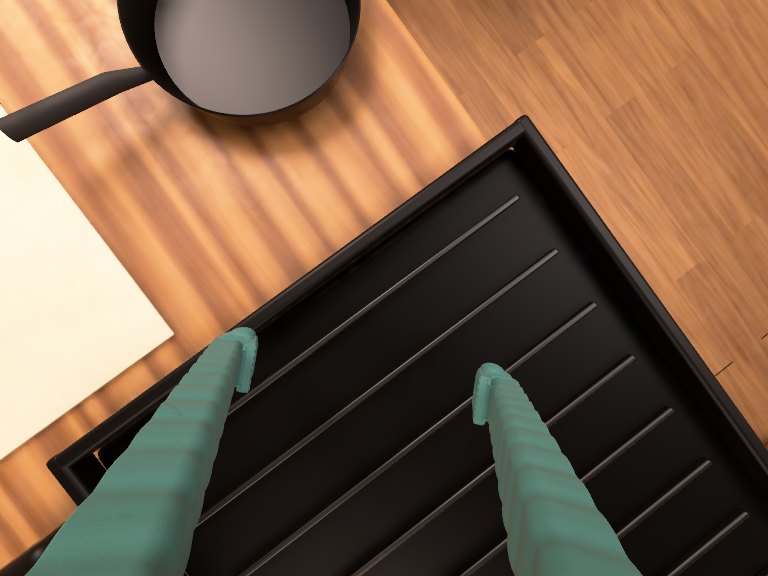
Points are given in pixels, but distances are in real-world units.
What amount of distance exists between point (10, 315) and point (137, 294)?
14.4 cm

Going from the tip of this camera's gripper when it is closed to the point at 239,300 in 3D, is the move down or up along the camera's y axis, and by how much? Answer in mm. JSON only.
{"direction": "up", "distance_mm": 59}

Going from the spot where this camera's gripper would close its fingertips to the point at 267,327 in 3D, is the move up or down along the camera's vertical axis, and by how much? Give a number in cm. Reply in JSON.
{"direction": "up", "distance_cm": 3.0}

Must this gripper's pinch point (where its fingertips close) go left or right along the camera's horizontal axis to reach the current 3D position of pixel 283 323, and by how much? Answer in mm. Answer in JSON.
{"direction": "left", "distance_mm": 98}

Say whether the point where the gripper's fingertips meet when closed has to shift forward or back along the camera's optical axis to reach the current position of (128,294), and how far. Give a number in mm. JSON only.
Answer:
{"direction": "forward", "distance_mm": 93}

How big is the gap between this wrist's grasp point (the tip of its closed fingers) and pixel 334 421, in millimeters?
109

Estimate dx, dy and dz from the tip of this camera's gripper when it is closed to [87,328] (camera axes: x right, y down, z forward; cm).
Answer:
(-33.1, -2.7, 9.1)

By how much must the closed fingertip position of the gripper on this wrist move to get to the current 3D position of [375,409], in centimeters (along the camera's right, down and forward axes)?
(0.6, 6.4, 8.2)

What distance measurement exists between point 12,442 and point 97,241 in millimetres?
250

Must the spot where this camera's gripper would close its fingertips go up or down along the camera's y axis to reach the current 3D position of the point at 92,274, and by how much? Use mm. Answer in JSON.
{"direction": "up", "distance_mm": 90}

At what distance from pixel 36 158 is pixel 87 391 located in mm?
279

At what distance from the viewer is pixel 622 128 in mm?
1195

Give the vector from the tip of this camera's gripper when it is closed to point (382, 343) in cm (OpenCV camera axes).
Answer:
(1.4, -1.1, 8.3)

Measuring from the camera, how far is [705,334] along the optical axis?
1.20 metres

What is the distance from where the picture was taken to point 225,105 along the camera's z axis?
39.4cm

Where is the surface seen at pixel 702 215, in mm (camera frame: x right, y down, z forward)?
(1171, -267, 1207)

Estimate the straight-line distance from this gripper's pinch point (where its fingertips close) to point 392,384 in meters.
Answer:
0.09

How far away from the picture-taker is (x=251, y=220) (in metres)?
0.40

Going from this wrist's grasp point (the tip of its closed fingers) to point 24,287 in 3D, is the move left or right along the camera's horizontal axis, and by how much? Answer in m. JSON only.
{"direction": "left", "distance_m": 0.402}

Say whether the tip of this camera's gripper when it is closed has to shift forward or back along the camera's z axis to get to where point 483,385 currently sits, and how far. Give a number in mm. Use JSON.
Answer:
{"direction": "back", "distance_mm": 38}
